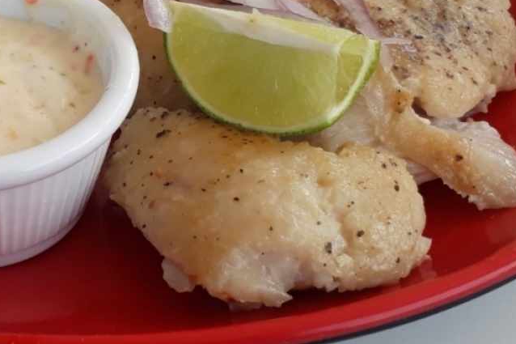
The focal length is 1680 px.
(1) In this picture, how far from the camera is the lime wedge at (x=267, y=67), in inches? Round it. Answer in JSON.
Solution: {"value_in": 14}
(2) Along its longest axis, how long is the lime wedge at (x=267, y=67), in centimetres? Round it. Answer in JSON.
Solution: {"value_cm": 4}
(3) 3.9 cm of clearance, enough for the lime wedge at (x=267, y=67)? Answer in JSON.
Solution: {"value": true}
